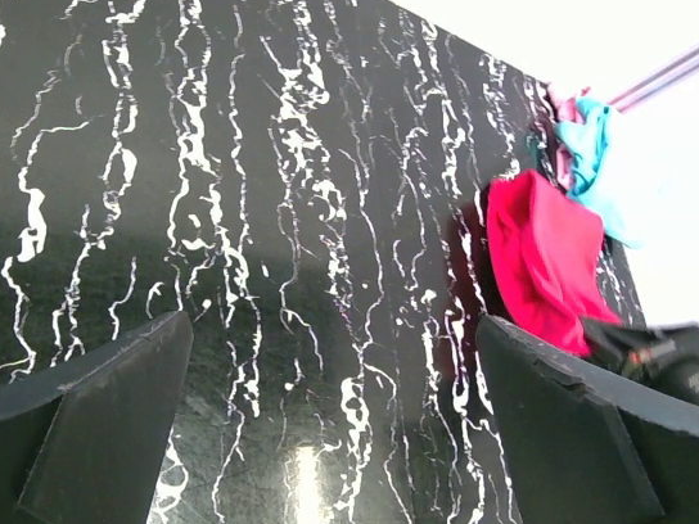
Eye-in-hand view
Which is the more faraway one, point column 594, row 230 or point column 653, row 267? Reply in plain English. That's point column 653, row 267.
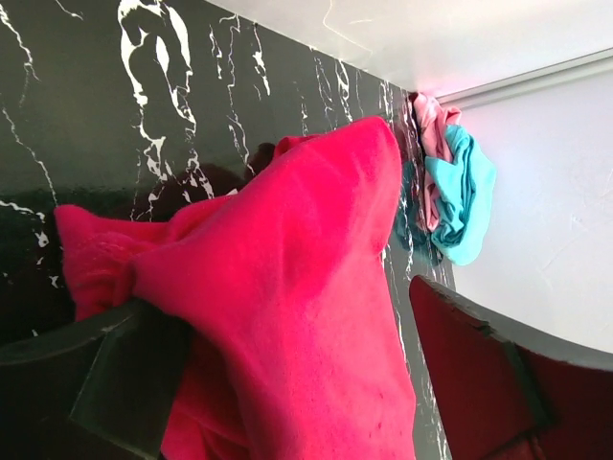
Which is the more faraway one, point column 412, row 243 or point column 532, row 263? Reply in plain English. That's point column 532, row 263.
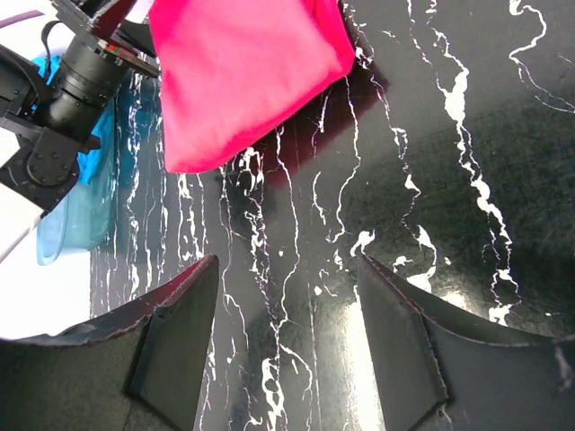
Which is the more faraway one, point column 143, row 282 or point column 375, row 61? Reply in plain English. That's point column 143, row 282.
